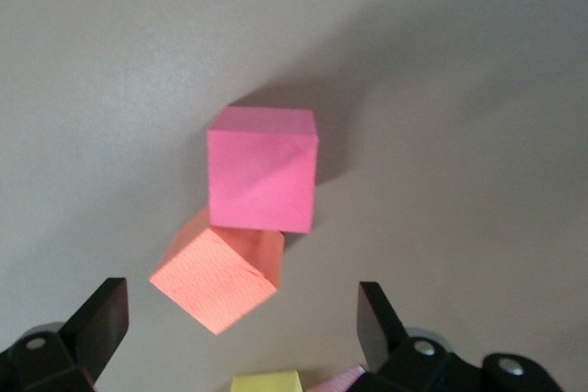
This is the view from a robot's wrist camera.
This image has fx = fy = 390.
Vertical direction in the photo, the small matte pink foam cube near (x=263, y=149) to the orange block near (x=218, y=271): down.
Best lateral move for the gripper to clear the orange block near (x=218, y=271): right.
